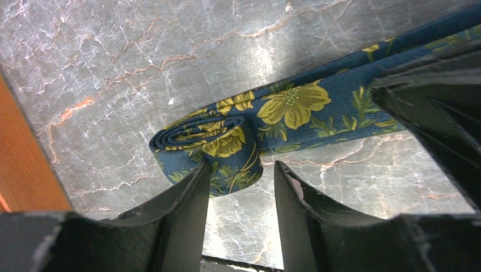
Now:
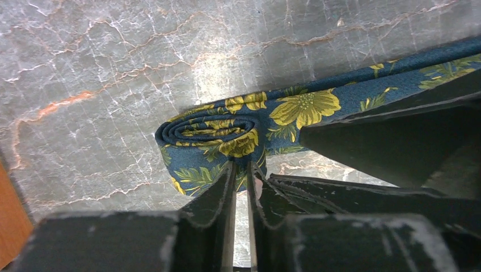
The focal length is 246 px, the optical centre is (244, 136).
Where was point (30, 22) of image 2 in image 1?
[43, 45]
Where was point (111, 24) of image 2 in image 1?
[95, 39]
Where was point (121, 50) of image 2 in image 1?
[105, 60]
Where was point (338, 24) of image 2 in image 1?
[286, 10]
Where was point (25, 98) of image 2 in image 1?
[50, 106]
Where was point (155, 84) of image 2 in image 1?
[135, 88]
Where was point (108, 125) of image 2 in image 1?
[107, 126]
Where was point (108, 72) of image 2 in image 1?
[100, 80]
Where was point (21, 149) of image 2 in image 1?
[55, 148]
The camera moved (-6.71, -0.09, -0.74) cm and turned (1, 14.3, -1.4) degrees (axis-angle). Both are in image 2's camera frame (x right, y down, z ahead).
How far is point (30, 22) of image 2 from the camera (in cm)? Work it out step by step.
In image 1: (43, 45)
Lens distortion: small
With the camera's turn undone = (43, 45) rotated by (-1, -14.3, 1.4) degrees = (-83, 16)
Parallax in x = -83 - 30 = -113 px
Pixels from centre = -83 - 244 = -327 px
Depth = (focal length · move right - pixels from centre · move ahead) / parallax = (246 · (-6.71) - (-327) · (-0.74)) / (-113) = (-1650.66 - 241.98) / (-113) = -1892.64 / (-113) = 16.7 cm
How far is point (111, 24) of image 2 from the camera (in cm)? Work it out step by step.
In image 1: (95, 39)
Lens distortion: small
With the camera's turn undone = (95, 39) rotated by (-1, -14.3, 1.4) degrees = (-1, 18)
Parallax in x = -1 - 111 = -112 px
Pixels from centre = -1 - 244 = -245 px
Depth = (focal length · move right - pixels from centre · move ahead) / parallax = (246 · (-6.71) - (-245) · (-0.74)) / (-112) = (-1650.66 - 181.3) / (-112) = -1831.96 / (-112) = 16.4 cm
